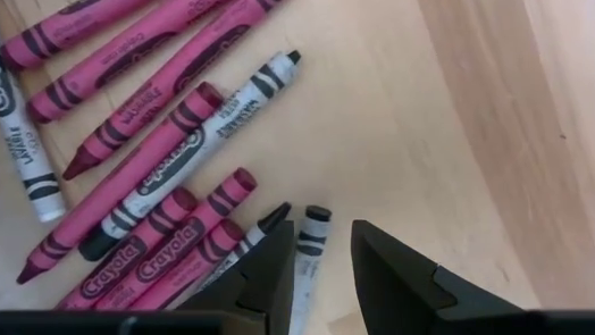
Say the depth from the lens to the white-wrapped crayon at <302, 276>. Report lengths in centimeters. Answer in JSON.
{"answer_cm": 11.8}
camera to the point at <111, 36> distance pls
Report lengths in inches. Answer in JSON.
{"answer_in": 4.2}
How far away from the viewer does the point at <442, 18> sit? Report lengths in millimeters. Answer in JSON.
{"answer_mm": 107}
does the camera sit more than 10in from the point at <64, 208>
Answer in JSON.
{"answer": false}
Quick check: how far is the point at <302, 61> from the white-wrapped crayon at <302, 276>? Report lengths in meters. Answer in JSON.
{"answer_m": 0.067}
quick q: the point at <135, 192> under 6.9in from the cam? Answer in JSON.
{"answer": true}
